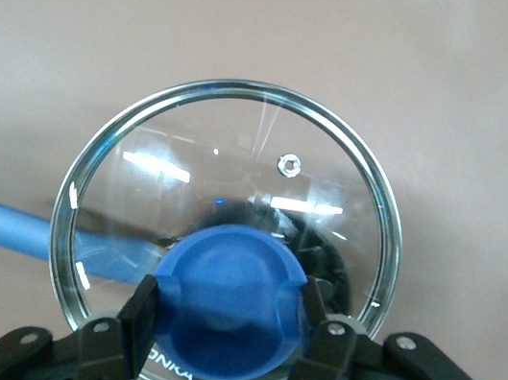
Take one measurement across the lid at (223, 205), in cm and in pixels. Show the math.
Actual span ~ 16.6 cm
Endpoints: (57, 201), (396, 210)
Span in the image = sqrt((396 - 57)**2 + (210 - 201)**2) = 339 px
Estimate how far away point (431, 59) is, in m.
0.403
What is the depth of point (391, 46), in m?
0.397
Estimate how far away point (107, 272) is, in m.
0.244
